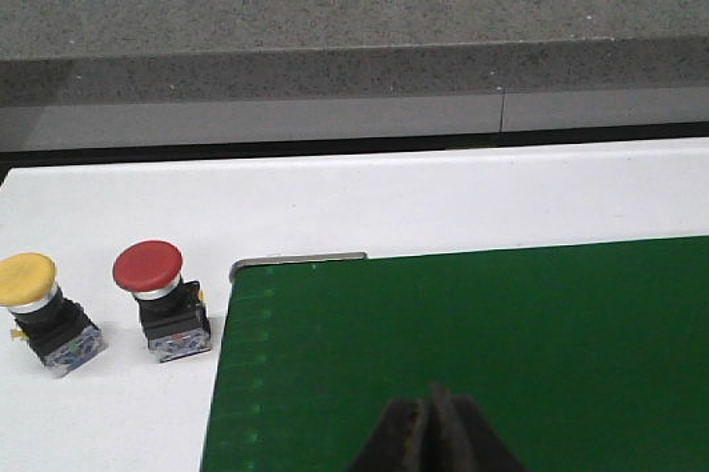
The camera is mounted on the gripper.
From the viewpoint of this photo, the yellow button at (25, 274) is 0.37 metres away.
From the viewpoint of this photo, the red button at (147, 266) is 0.37 metres away.
For the red button at (147, 266), the width is 0.04 metres.
